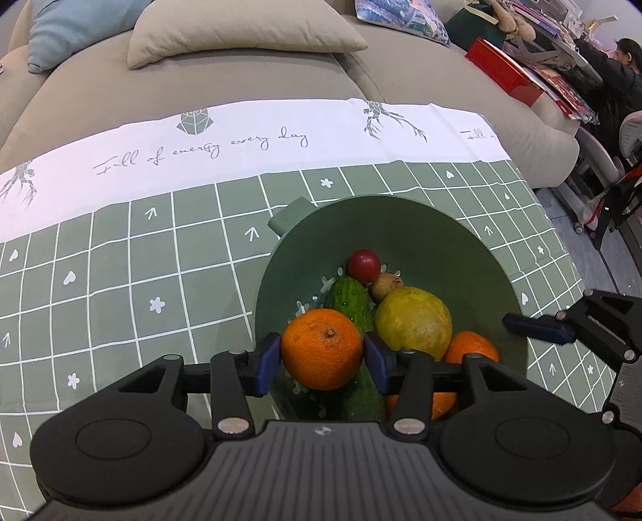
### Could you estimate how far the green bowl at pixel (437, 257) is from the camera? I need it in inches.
Roughly 10 inches.

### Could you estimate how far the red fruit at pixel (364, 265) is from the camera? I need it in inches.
Roughly 9 inches.

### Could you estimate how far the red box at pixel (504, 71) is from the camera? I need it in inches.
Roughly 25 inches.

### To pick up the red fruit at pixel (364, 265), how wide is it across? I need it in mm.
About 27 millimetres across.

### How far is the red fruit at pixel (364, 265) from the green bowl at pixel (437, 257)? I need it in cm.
About 7 centimetres apart.

